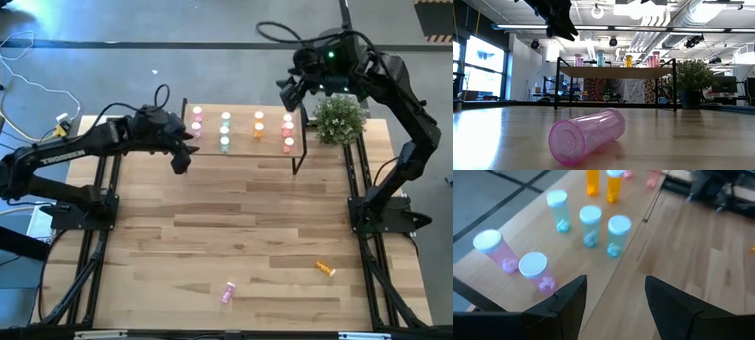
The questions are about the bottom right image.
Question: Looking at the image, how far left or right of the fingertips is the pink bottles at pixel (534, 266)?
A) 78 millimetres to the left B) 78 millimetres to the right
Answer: A

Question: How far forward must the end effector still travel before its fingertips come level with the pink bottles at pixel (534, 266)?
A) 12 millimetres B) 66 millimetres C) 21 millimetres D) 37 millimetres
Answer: D

